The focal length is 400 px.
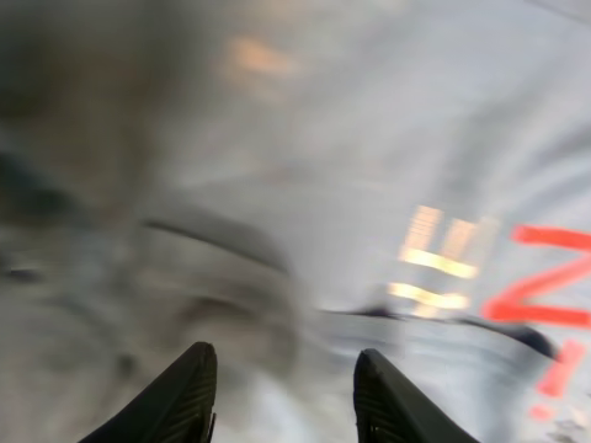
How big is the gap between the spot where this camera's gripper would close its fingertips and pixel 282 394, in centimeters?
7.3

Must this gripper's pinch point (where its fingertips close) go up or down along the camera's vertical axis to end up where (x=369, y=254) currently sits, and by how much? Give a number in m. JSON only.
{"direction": "up", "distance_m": 0.022}

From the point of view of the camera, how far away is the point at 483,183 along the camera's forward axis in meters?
0.142

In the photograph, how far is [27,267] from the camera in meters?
0.111

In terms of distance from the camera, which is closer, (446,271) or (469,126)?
(469,126)

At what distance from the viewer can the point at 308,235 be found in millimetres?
137

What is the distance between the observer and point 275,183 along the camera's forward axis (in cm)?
12.8

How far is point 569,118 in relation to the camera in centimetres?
13.8

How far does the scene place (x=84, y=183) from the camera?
0.114 m

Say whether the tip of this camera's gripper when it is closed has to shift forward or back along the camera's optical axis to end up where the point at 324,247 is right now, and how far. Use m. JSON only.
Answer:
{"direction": "forward", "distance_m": 0.045}

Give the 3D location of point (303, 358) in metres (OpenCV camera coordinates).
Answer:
(0.003, 0.053, 0.154)

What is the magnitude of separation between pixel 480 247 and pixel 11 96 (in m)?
0.158

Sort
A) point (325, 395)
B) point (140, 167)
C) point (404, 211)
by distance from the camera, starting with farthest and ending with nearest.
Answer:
point (325, 395) > point (404, 211) > point (140, 167)

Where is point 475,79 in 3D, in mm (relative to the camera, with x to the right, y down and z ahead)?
(57, -45, 127)

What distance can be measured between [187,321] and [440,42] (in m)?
0.121

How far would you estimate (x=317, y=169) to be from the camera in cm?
12.9

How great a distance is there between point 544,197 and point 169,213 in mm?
134

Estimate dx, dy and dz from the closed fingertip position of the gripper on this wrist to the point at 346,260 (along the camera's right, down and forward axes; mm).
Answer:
(21, -20, 48)

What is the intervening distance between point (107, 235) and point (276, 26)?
0.079m

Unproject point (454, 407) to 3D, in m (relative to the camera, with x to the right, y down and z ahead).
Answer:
(0.073, 0.085, 0.183)

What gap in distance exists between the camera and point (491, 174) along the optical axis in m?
0.141

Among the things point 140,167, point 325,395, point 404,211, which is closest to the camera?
point 140,167

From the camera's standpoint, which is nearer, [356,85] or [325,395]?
[356,85]

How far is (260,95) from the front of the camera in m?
0.117

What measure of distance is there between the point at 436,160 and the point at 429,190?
0.010 m
